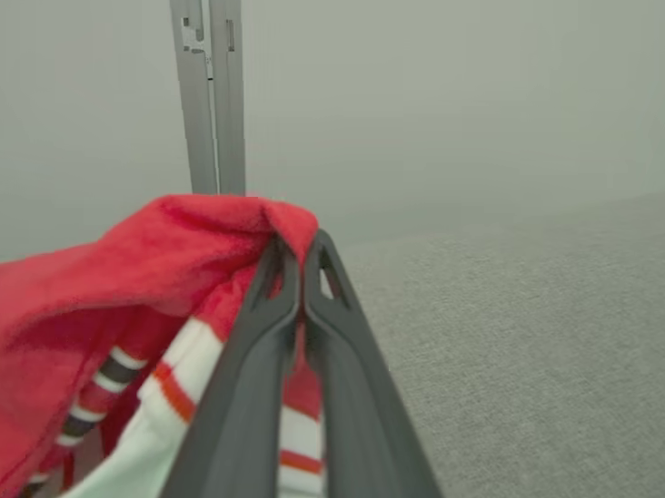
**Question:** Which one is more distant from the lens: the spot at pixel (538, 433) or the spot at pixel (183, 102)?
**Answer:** the spot at pixel (183, 102)

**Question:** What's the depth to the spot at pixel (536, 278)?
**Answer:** 34 centimeters

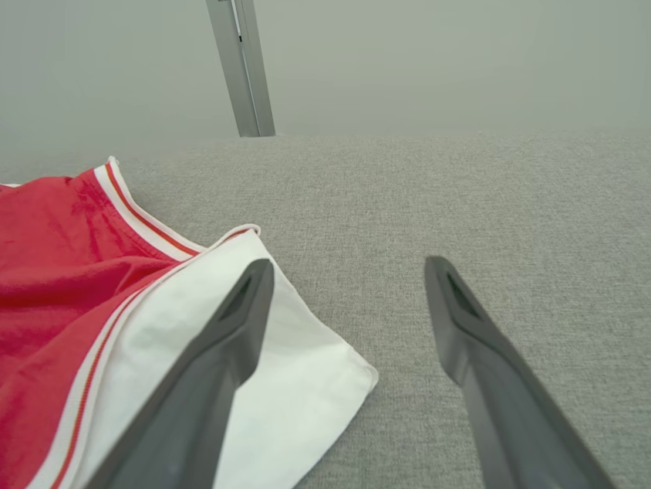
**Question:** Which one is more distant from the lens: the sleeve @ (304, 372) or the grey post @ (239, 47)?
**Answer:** the grey post

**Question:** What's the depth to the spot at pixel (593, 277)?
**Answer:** 21 centimeters

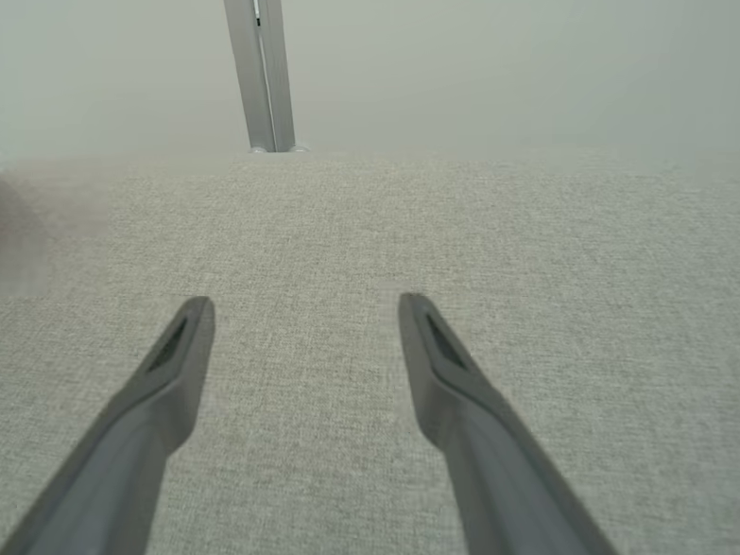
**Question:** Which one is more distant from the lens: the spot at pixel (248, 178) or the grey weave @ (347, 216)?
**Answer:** the spot at pixel (248, 178)

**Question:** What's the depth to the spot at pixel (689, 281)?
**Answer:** 24 centimeters

